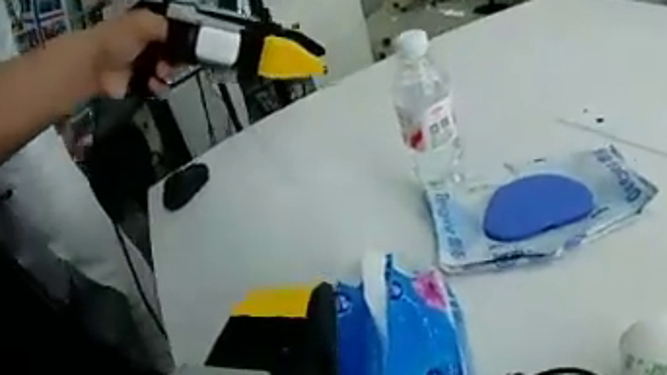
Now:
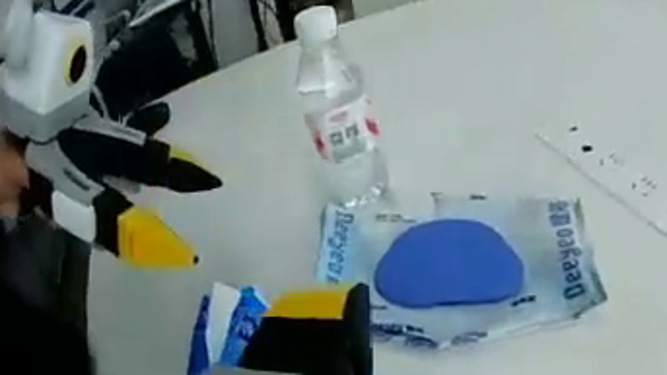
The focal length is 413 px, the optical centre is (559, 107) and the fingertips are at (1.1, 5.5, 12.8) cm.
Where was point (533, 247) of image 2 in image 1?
[593, 179]
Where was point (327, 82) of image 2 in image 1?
[424, 84]
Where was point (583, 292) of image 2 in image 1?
[640, 193]
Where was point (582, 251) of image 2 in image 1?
[629, 171]
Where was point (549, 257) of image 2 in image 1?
[607, 181]
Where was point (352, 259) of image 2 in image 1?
[460, 221]
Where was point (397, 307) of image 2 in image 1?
[509, 242]
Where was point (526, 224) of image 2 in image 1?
[581, 167]
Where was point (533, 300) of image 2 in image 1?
[607, 209]
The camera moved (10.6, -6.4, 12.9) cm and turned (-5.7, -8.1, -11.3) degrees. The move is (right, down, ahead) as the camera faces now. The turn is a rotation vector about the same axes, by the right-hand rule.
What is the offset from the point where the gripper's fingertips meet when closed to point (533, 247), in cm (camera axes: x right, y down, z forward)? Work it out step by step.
In image 1: (593, 179)
Lens distortion: small
With the camera's turn undone = (593, 179) rotated by (5.7, 8.1, 11.3) degrees = (641, 149)
Shift in x = 641 - 533 = 108 px
Pixels from centre = 641 - 559 = 82 px
Depth = (focal length * move right - pixels from centre * move ahead) / shift = (413 * 10.6 - 82 * 12.9) / 108 = (4377.8 - 1057.8) / 108 = 3320 / 108 = 30.7 cm
Right of the camera: about -2.0 cm
Down from the camera: about 10.9 cm
Offset = (right, down, depth) - fingertips = (-2.0, 10.9, 30.7) - (1.1, 5.5, 12.8) = (-3.1, 5.4, 17.9) cm
Is that point where the fingertips would close? no
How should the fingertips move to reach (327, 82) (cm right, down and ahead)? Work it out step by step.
In image 1: (424, 84)
Lens distortion: too large to triangulate
Depth by eye: about 26.9 cm
Right of the camera: about -17.1 cm
Down from the camera: about -1.9 cm
Offset = (right, down, depth) - fingertips = (-17.1, -1.9, 26.9) - (1.1, 5.5, 12.8) = (-18.2, -7.4, 14.1) cm
Is that point where the fingertips would close? no
